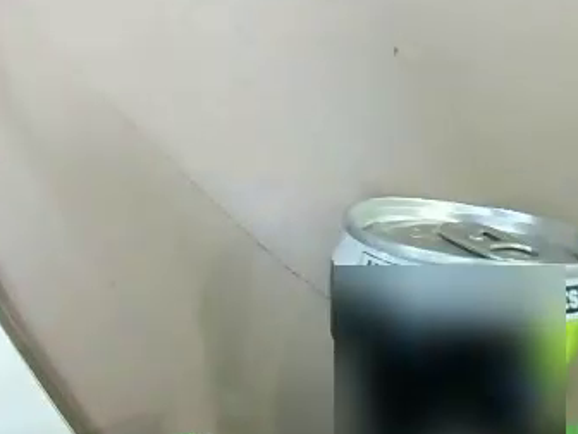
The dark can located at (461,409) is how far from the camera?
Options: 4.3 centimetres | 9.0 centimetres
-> 9.0 centimetres
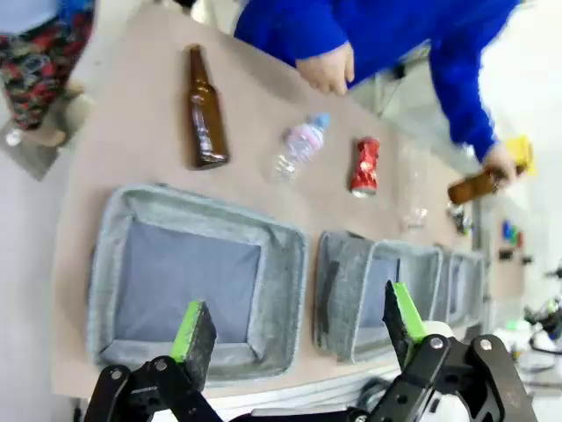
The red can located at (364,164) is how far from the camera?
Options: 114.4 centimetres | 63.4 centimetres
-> 63.4 centimetres
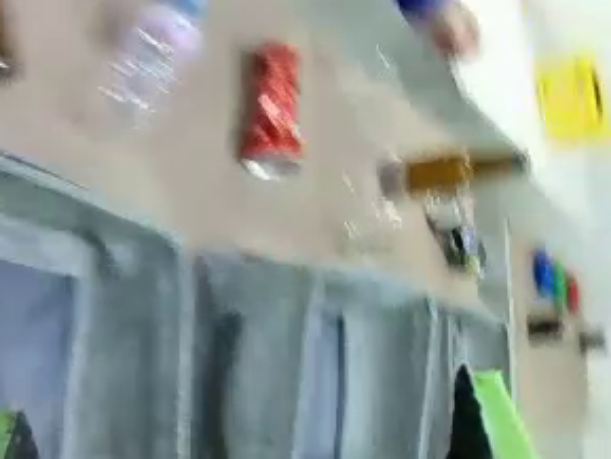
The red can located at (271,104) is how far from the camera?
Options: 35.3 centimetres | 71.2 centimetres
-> 71.2 centimetres
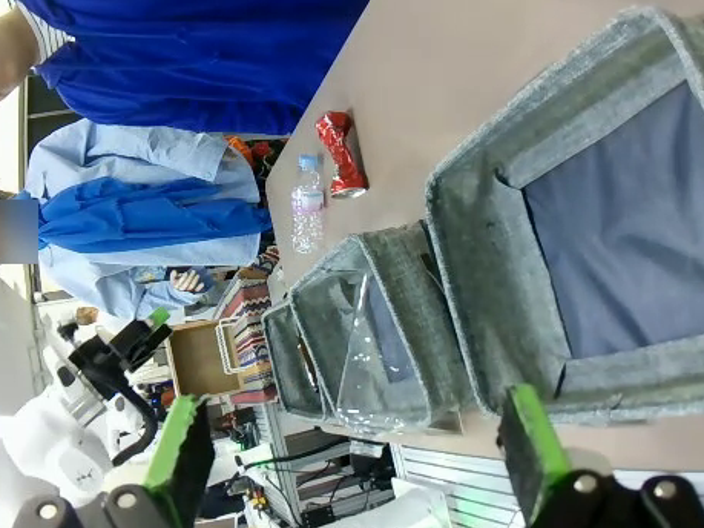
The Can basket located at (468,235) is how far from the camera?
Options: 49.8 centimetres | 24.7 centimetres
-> 49.8 centimetres
